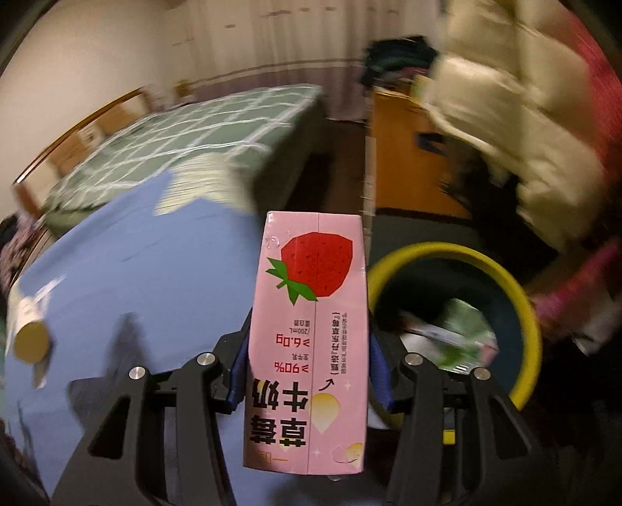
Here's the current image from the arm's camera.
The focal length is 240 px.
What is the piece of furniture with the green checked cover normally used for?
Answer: Sleeping on
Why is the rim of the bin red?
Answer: The rim of the bin isn't red; it's yellow.
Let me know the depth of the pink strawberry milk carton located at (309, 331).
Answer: Approximately 9.6 centimeters.
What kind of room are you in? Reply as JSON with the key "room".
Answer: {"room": "bedroom"}
